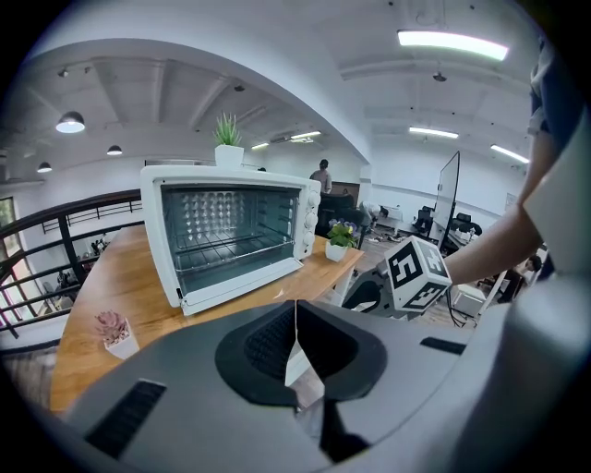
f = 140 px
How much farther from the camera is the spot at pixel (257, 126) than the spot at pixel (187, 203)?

362.2cm

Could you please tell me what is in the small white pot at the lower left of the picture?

A pinkish succulent plant

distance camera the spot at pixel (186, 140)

359.2cm

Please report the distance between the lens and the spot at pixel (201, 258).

37.2cm

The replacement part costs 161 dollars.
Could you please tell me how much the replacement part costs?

The replacement part costs 161 dollars.

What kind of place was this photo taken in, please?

An open office or workshop

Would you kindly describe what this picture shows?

A gripper's wide-angle camera view shows a white toaster oven and small potted plants on a wooden table, with a person's arm at the right and a large bright room behind.

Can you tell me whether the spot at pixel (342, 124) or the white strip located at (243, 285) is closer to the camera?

the white strip located at (243, 285)

